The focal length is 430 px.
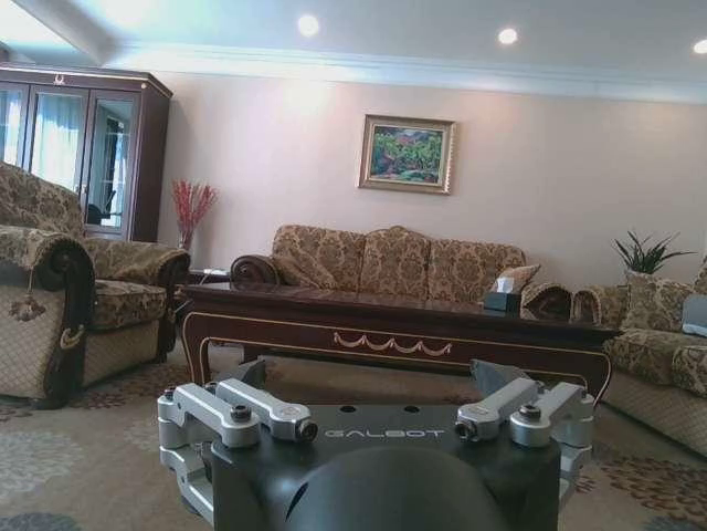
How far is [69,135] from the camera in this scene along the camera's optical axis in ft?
11.634

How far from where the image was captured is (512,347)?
162.2 centimetres

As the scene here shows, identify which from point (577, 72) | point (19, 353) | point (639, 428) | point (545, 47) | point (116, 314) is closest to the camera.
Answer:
point (19, 353)

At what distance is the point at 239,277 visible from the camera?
2898mm

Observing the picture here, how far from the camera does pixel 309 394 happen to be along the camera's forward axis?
6.947ft

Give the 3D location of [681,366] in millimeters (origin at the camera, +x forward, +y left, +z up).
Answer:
(1717, -1337, -397)

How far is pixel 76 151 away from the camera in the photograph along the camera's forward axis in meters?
3.523

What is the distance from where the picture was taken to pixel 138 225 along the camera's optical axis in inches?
140.20

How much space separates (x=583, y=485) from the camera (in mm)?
1391

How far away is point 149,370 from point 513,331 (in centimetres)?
179.2

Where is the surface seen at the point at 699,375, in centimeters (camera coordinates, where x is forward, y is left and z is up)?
(161.4, -132.7, -40.6)

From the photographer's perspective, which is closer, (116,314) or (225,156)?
(116,314)

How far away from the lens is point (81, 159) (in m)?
3.498

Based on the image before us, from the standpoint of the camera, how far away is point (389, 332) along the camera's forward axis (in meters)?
1.648

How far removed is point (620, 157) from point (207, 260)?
11.987 feet

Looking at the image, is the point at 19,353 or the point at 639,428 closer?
the point at 19,353

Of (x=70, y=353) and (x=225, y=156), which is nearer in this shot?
(x=70, y=353)

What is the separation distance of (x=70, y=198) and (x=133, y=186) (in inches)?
44.23

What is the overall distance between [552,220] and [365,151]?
5.581ft

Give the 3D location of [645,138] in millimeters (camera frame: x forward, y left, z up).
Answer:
(3600, -2504, 1086)

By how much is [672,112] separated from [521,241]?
1.659 meters

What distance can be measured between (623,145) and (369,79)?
222.7 cm

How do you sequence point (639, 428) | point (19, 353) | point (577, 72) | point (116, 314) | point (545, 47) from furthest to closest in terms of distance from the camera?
point (577, 72) > point (545, 47) > point (639, 428) > point (116, 314) > point (19, 353)
